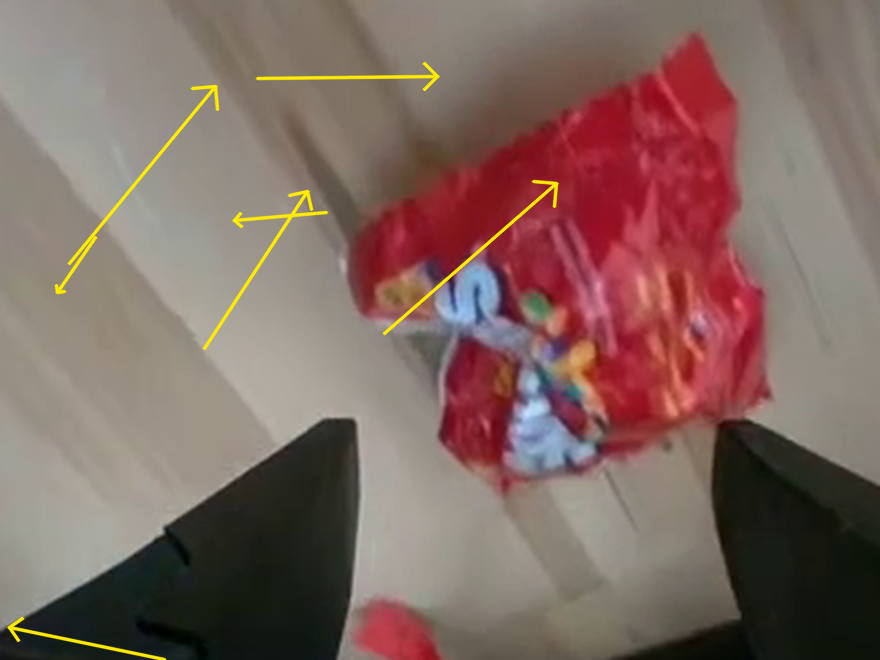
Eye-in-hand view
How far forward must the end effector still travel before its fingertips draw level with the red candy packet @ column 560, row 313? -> 3.3 cm
